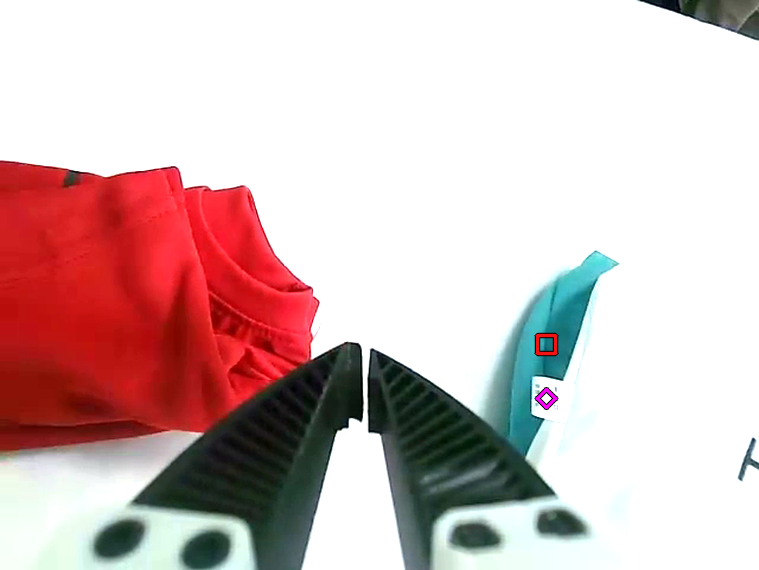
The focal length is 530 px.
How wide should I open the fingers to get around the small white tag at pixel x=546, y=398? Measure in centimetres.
1.4
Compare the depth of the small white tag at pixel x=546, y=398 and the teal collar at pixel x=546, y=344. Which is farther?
teal collar
